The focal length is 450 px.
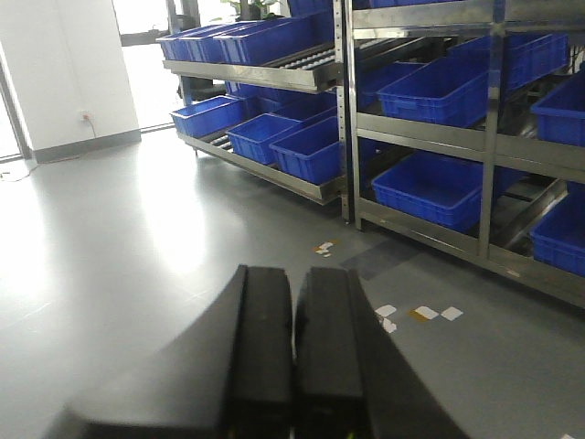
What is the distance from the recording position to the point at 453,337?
139.2 centimetres

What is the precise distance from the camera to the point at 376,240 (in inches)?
77.37

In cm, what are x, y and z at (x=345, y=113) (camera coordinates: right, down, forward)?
(26.4, -36.7, 193.7)

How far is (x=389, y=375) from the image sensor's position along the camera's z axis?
0.076 meters

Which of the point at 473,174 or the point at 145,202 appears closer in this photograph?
the point at 473,174

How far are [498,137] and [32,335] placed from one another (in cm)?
166.6

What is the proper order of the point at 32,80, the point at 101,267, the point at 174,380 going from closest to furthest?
the point at 174,380
the point at 101,267
the point at 32,80

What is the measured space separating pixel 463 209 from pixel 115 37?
316.9 cm

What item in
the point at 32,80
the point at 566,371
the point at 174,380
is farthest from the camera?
the point at 32,80

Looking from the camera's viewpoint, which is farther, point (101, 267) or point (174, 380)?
point (101, 267)

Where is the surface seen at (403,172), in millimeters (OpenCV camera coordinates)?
(521, -119, 1965)

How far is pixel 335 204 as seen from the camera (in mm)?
2350

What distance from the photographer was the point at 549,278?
1.391m

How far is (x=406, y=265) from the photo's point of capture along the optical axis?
177.5 cm

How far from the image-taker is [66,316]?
5.463 feet

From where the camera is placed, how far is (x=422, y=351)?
135.0 cm

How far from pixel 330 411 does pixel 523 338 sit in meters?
1.518

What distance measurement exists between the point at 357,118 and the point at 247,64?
753mm

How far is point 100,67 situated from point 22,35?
0.564 meters

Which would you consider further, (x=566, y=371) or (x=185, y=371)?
(x=566, y=371)

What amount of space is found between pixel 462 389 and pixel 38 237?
2.060m

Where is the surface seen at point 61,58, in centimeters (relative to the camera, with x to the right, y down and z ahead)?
(-170.2, -108.3, 351.3)

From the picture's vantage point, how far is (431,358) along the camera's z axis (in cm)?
132.3
